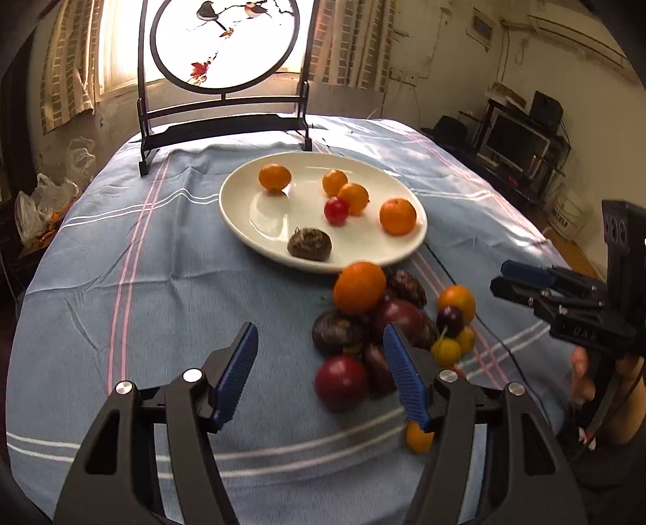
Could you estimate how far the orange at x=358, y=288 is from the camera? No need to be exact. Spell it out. seventeen centimetres
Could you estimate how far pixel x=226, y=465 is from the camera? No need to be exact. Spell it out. eleven centimetres
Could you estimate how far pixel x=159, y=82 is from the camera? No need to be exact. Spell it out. seventy-one centimetres
